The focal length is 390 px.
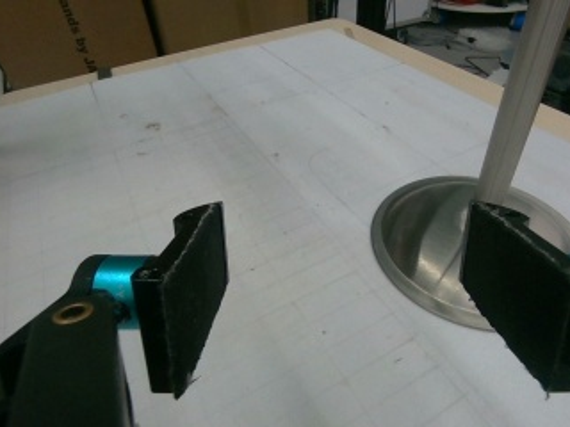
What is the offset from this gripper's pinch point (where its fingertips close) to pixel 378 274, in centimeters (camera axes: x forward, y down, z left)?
(14.4, 3.5, -4.8)

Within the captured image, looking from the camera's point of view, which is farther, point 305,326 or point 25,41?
point 25,41

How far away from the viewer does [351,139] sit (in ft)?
1.27

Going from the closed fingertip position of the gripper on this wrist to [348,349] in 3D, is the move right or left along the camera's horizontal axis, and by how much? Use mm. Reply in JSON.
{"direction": "right", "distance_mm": 21}

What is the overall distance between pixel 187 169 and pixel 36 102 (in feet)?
0.97

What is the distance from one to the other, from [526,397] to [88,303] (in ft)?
0.69

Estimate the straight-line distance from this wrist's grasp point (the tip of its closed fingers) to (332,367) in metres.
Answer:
0.13

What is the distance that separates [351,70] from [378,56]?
0.214 feet

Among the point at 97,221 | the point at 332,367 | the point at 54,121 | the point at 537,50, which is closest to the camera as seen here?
the point at 537,50

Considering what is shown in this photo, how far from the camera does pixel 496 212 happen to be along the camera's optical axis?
0.09 m

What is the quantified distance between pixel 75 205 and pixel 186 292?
0.31 meters

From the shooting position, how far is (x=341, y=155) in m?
0.37

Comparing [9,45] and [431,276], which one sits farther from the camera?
[9,45]

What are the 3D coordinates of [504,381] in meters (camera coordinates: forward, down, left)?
(0.195, 0.088, -0.115)

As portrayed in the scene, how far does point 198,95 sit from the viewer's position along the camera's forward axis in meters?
0.49

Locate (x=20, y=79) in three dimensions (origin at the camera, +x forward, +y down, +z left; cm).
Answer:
(172.5, -58.4, 114.4)

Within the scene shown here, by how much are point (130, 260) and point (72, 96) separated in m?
0.53

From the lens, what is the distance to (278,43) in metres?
0.62

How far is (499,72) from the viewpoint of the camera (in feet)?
7.22

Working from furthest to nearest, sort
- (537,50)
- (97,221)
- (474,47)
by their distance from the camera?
(474,47) → (97,221) → (537,50)

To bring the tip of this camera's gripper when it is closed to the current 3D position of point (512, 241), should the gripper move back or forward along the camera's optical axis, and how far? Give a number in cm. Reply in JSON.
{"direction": "back", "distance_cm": 3.2}

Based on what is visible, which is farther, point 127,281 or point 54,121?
point 54,121

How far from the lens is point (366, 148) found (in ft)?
1.22

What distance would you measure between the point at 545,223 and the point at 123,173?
0.36 m

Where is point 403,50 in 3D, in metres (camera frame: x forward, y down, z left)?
(0.584, -0.250, -0.182)

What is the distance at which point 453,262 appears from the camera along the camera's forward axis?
0.25 metres

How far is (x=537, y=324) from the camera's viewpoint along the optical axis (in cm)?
7.2
